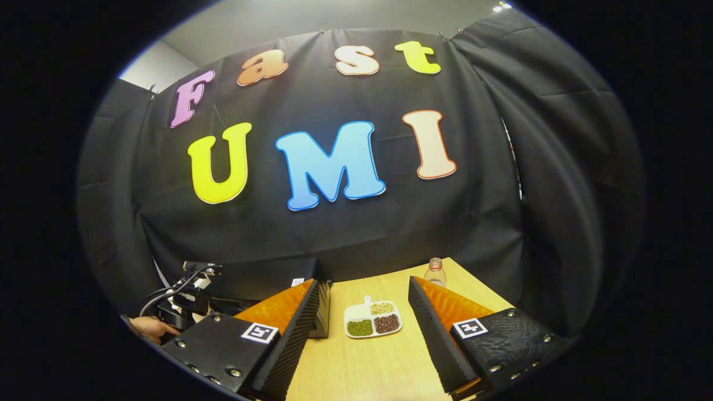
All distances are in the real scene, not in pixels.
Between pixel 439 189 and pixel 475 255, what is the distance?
14.03 inches

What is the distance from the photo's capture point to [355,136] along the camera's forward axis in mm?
565

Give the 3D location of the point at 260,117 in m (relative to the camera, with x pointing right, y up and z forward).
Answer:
(-0.318, 0.314, 0.521)

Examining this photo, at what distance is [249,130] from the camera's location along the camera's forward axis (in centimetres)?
52.3

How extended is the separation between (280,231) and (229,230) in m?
0.198

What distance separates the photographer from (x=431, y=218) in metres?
0.633

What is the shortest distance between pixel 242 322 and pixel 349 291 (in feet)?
2.005

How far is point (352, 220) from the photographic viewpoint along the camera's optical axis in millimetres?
610

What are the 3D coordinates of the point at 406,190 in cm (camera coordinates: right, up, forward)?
(16.3, 3.9, 60.9)

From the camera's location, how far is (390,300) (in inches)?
20.46

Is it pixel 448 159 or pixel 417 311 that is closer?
pixel 417 311

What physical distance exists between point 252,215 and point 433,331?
0.630m

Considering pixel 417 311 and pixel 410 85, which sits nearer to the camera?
pixel 417 311

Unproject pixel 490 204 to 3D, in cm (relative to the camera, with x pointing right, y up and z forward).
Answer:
(51.3, -1.5, 60.7)

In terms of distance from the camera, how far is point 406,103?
1.847ft

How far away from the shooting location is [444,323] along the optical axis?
0.073m

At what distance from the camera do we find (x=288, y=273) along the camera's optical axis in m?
0.454

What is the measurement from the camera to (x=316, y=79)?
0.522 metres

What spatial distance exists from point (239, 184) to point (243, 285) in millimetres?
359

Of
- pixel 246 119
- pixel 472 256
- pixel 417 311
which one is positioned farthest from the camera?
pixel 472 256

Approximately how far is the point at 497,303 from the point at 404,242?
407 mm

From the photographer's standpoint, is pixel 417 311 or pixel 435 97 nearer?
pixel 417 311

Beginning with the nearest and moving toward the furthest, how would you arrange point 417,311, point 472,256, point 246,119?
1. point 417,311
2. point 246,119
3. point 472,256
